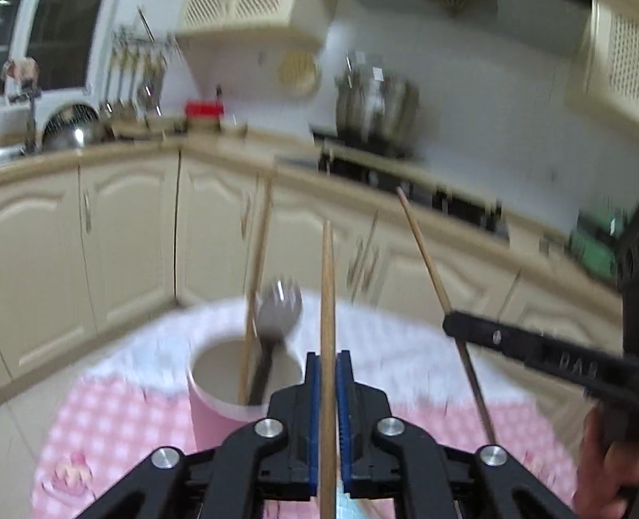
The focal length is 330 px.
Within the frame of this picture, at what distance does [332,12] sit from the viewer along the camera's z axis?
48.87 inches

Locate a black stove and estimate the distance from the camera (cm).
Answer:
(376, 172), 95.8 cm

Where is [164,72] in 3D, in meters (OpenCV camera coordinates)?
(-0.828, -1.012, 1.438)

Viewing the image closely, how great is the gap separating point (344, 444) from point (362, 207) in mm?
841

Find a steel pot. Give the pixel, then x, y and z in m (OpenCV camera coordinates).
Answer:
(376, 102), at (0.180, -0.509, 0.979)

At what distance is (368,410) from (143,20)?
1862 mm

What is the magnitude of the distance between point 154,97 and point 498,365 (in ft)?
6.279

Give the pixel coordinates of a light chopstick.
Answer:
[327, 296]

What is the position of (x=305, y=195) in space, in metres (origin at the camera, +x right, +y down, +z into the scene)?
(-0.040, -0.189, 0.965)

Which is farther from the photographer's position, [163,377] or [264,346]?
[163,377]

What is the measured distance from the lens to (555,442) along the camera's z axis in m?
0.297

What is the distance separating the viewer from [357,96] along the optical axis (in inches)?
39.03

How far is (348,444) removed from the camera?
0.076m

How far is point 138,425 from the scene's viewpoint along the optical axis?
9.56 inches

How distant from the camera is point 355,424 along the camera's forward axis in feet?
0.268

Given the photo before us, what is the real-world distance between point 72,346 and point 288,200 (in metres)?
0.985

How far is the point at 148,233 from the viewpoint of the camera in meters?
1.186

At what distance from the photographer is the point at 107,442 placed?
214 millimetres

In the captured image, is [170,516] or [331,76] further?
[331,76]

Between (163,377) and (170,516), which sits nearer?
(170,516)
